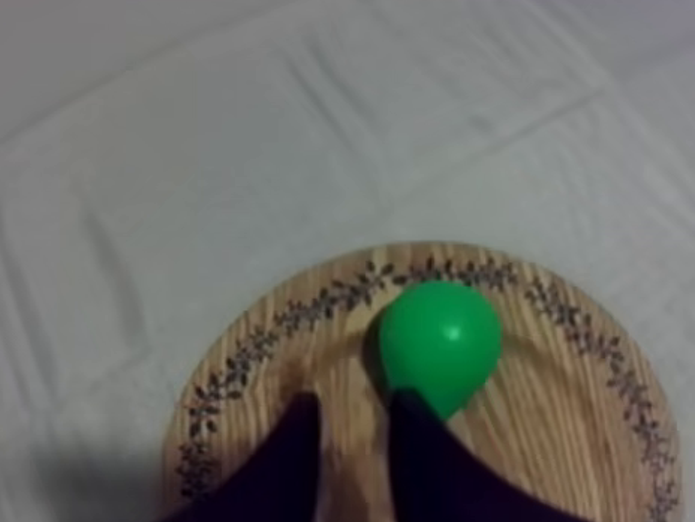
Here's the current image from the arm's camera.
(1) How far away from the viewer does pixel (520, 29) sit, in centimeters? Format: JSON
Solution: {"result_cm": 48.7}
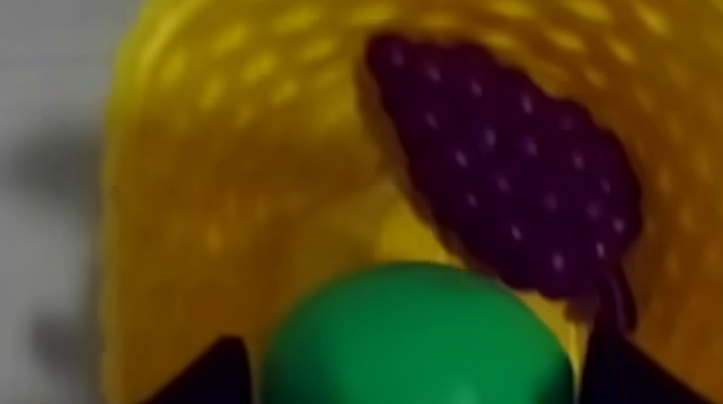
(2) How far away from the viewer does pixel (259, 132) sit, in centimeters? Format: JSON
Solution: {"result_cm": 25.5}
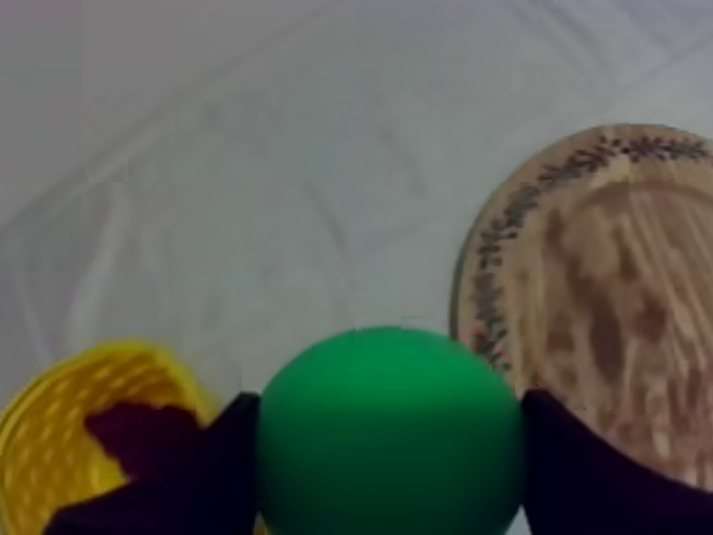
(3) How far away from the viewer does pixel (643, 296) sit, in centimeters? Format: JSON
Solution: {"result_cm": 39.9}
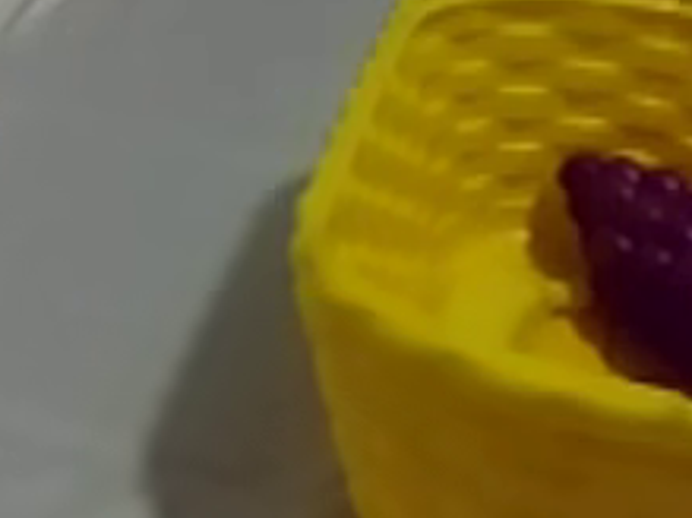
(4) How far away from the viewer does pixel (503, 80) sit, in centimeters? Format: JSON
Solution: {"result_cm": 44.9}
